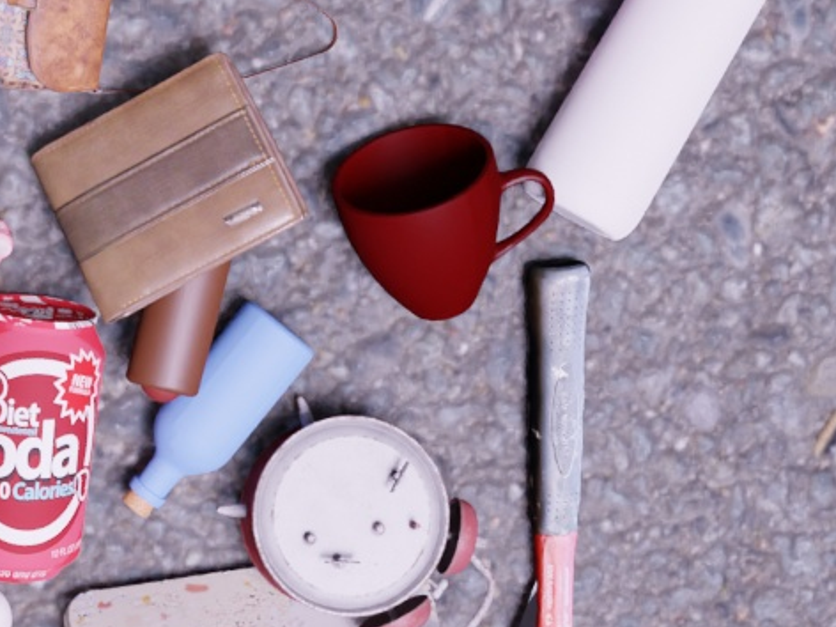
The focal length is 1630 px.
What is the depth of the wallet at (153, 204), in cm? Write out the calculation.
Endpoints: (66, 241), (269, 130)
Real span ≈ 11.8 cm
Apparent span = sqrt((269 - 66)^2 + (241 - 130)^2) = 231 px
Depth = focal length * real span / apparent span = 1630 * 11.8 / 231 = 83.3 cm
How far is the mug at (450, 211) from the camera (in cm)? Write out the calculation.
Endpoints: (342, 158), (483, 283)
Real span ≈ 10.2 cm
Apparent span = sqrt((483 - 342)^2 + (283 - 158)^2) = 188 px
Depth = focal length * real span / apparent span = 1630 * 10.2 / 188 = 88.4 cm
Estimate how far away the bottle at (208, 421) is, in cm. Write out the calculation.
Endpoints: (283, 323), (136, 512)
Real span ≈ 13.2 cm
Apparent span = sqrt((283 - 136)^2 + (512 - 323)^2) = 239 px
Depth = focal length * real span / apparent span = 1630 * 13.2 / 239 = 90.0 cm
